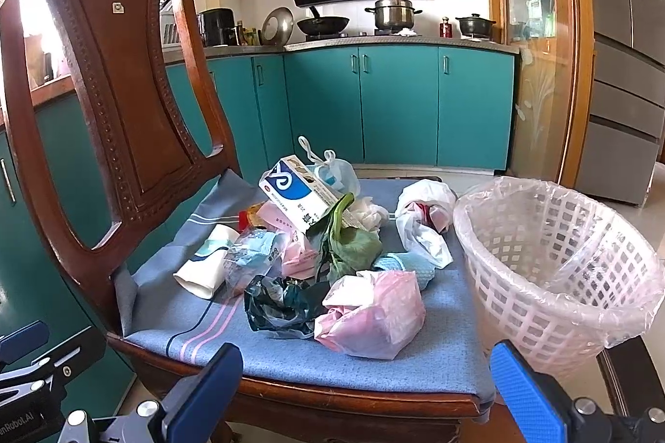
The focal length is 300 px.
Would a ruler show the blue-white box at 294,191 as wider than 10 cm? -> Nope
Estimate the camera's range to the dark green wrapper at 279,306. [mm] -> Roughly 243 mm
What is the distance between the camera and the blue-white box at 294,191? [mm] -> Roughly 310 mm
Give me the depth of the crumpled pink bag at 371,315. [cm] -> Roughly 21.0 cm
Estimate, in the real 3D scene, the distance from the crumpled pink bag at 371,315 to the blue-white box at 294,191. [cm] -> Roughly 17.2 cm
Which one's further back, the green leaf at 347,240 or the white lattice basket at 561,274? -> The white lattice basket
